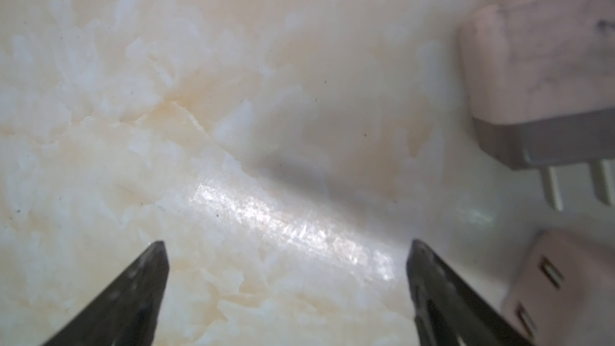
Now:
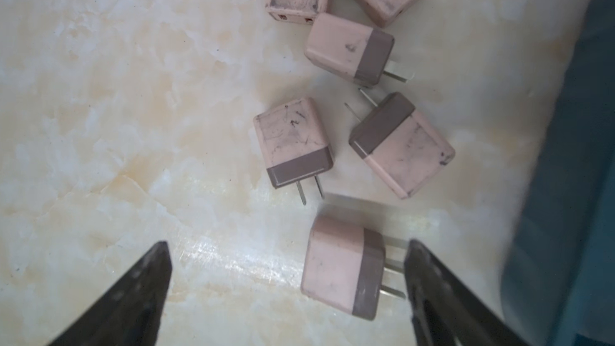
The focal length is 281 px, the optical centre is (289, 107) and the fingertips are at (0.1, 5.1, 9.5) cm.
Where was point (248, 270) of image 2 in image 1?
[378, 288]
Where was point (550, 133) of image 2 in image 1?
out of view
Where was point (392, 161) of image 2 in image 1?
out of view
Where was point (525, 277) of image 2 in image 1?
out of view
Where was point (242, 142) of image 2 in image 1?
[401, 69]
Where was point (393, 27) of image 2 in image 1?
out of view
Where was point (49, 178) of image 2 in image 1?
[60, 92]
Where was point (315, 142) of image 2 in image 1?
out of view
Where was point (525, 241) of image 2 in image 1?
out of view
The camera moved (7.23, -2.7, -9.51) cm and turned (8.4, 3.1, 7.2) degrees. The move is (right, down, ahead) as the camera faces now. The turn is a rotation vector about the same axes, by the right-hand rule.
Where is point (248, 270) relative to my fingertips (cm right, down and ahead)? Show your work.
Match in image 1: (378, 288)
Lens distortion: small
Corrected for the turn = (378, 288) rotated by (-8.4, -3.1, -7.2) degrees = (397, 335)
Shift in x = 397 - 248 = 149 px
Pixels from centre = 397 - 289 = 108 px
Depth = (focal length * move right - pixels from centre * move ahead) / shift = (281 * 7.23 - 108 * (-9.51)) / 149 = (2031.63 - (-1027.08)) / 149 = 3058.71 / 149 = 20.5 cm
Right of the camera ~ -3.0 cm
Down from the camera ~ 11.1 cm
From the fingertips = (right, down, depth) - fingertips = (-3.0, 11.1, 20.5) - (0.1, 5.1, 9.5) = (-3.1, 6.0, 11.0) cm
If I closed now, would that point be between the fingertips? no
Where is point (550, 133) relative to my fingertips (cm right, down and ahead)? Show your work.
Match in image 1: out of view, so can't triangulate
Depth ~ 16.1 cm
Right of the camera = (x - centre x) * depth / focal length = (550 - 289) * 16.1 / 281 = 15.0 cm
Down from the camera = (y - centre y) * depth / focal length = (133 - 107) * 16.1 / 281 = 1.5 cm
From the fingertips = (right, down, depth) - fingertips = (15.0, 1.5, 16.1) - (0.1, 5.1, 9.5) = (14.9, -3.6, 6.6) cm
If I closed now, would that point be between the fingertips? no
